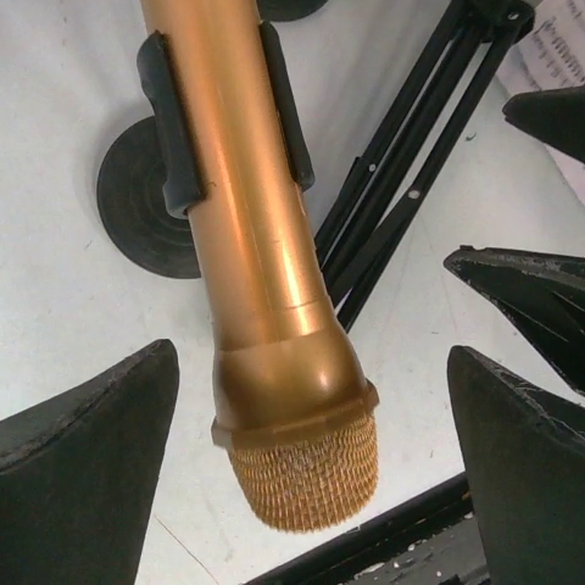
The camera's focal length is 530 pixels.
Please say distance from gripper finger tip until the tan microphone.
15 millimetres
